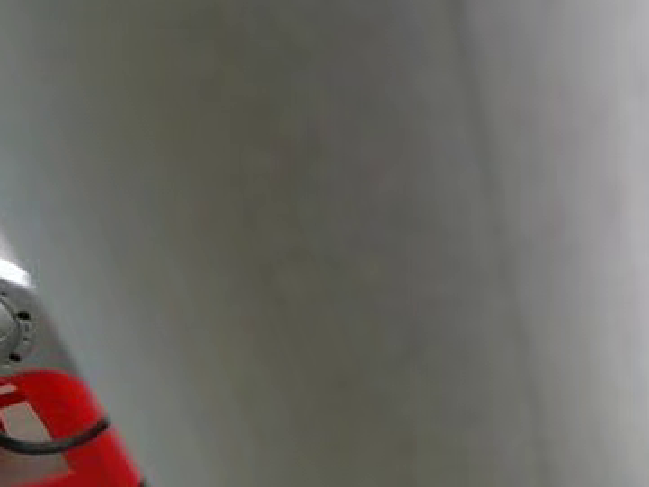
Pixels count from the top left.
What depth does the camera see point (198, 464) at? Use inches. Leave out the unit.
2.5
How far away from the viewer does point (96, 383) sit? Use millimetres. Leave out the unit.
67
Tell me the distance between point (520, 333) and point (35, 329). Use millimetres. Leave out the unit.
270
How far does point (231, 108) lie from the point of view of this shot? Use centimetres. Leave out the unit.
4.6
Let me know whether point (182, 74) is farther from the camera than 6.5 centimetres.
no
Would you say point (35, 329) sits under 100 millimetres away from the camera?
no
